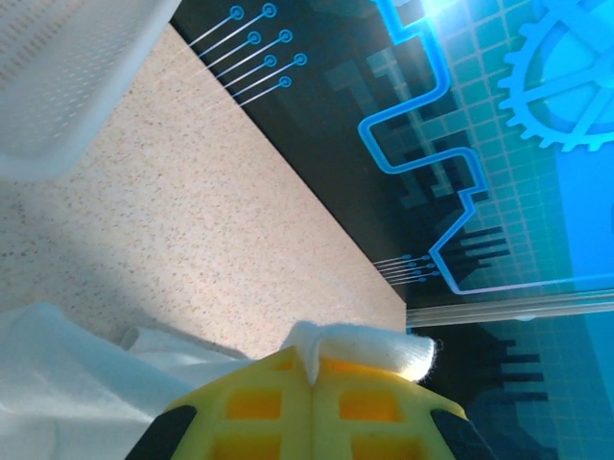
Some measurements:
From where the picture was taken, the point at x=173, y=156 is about 44.5 cm away.
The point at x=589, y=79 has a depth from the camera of 48.2 cm.
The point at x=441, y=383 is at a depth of 94.5 cm.
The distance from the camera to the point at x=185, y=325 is 41.0 cm.
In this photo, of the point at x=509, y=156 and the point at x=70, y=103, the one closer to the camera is the point at x=70, y=103.
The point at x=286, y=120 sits 60.0 cm from the camera.
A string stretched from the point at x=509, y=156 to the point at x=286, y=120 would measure 36.5 cm.
